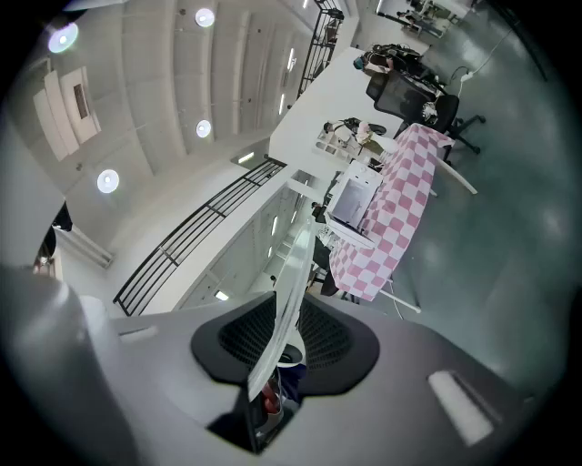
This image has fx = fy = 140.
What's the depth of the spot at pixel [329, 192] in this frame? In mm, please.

3421

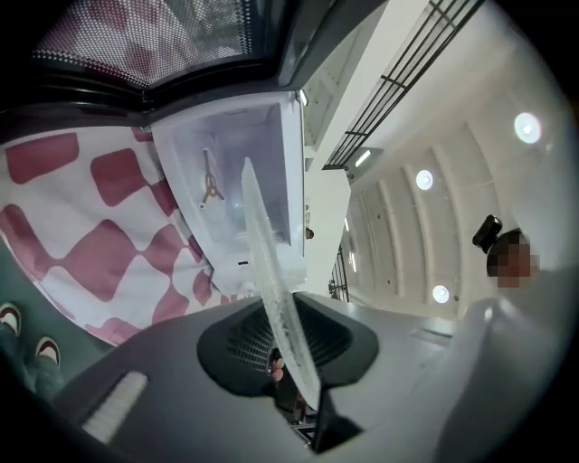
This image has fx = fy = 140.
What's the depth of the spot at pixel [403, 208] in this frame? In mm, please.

3774

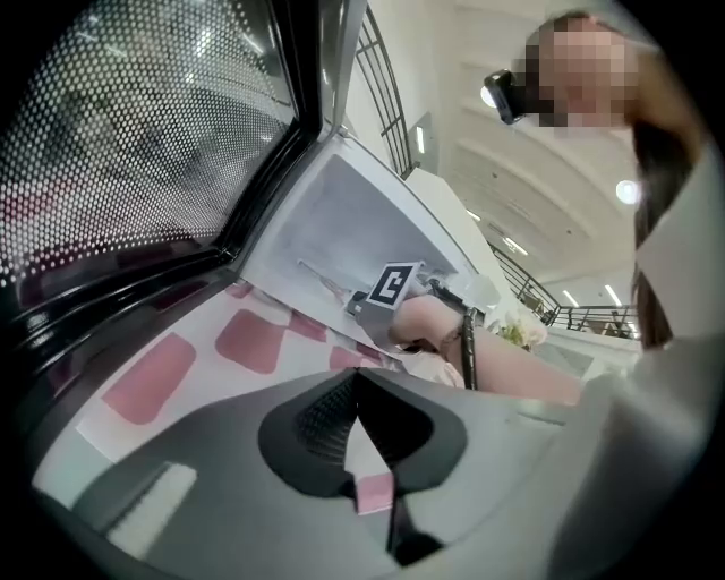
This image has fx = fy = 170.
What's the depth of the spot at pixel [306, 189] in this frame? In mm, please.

196

